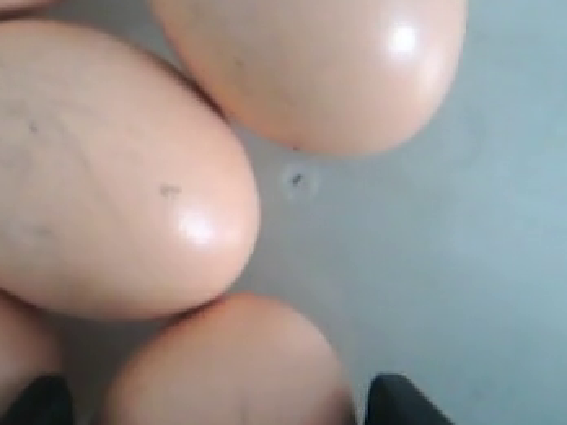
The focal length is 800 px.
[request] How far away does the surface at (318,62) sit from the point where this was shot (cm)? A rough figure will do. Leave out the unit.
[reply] 10
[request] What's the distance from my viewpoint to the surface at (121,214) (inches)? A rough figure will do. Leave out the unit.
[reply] 4
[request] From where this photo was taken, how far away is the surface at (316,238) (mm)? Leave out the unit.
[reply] 145
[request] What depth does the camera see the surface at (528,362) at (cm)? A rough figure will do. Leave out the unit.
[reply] 14
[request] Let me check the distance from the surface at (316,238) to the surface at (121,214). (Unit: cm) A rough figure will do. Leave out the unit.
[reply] 5
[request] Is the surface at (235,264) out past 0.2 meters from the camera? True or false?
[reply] False
